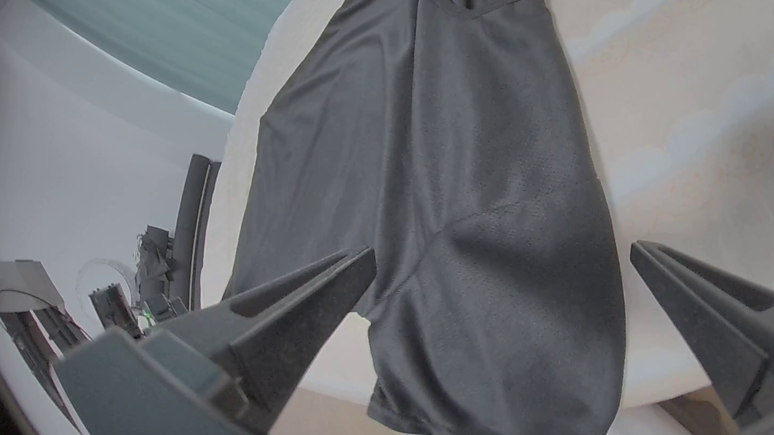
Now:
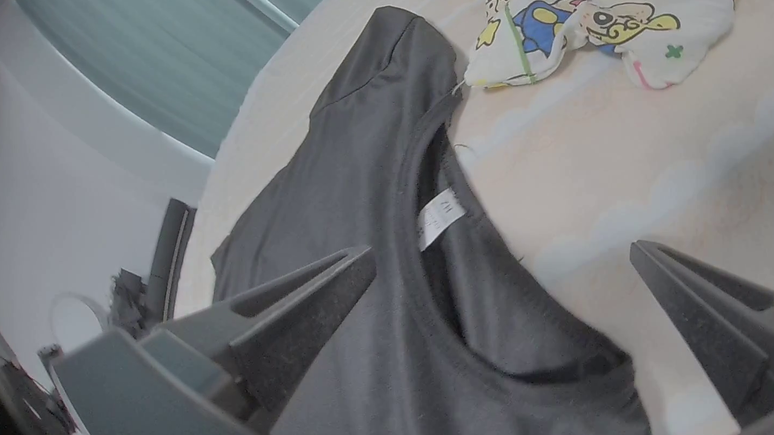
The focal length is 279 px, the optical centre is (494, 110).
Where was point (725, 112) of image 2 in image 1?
out of view
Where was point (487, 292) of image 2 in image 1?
[485, 10]
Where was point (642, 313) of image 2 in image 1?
out of view
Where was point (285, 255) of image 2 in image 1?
[333, 85]
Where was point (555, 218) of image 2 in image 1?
out of view
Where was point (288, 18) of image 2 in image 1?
out of view
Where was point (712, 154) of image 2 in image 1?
out of view
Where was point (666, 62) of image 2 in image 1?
out of view
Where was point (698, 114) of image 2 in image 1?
out of view
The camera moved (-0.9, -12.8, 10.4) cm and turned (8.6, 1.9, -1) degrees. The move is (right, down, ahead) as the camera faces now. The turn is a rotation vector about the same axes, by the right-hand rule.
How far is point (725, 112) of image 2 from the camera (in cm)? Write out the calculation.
Same point in image 1: out of view, so can't triangulate
Estimated depth ≈ 10.1 cm
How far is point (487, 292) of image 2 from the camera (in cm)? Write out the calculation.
Same point in image 1: (485, 10)
Lens distortion: too large to triangulate
Estimated depth ≈ 11.4 cm
